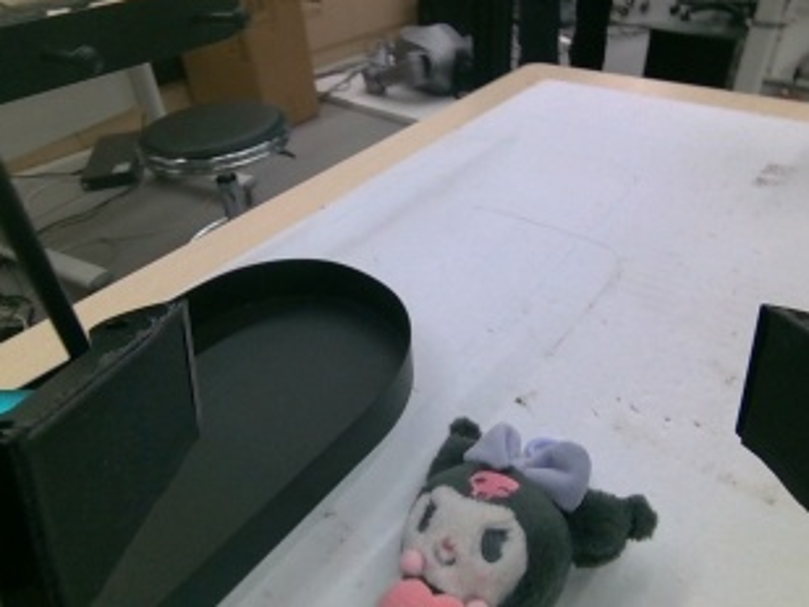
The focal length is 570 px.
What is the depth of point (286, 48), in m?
2.16
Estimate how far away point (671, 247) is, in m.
0.41
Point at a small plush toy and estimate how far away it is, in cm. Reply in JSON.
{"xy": [509, 521], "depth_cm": 19.3}
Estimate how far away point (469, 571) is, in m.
0.19
